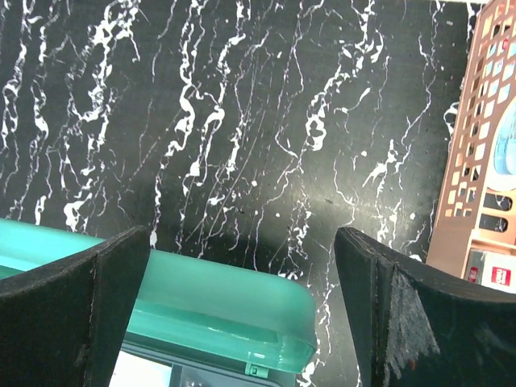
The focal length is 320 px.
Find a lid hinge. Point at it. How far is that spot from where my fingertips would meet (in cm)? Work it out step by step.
Where the fingertips would meet: at (241, 232), depth ≈ 14.9 cm
Lid hinge: at (253, 370), depth ≈ 14.5 cm
Ahead = object depth − fingertip depth = 14.5 − 14.9 = -0.4 cm
Right of the fingertips ≈ 0.6 cm
Down from the fingertips ≈ 6.3 cm
Distance = √(ahead² + right² + down²) = √((-0.4)² + 0.6² + 6.3²) = 6.3 cm
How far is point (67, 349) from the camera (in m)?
0.08
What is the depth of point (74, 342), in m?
0.09
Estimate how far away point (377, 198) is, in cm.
37.1
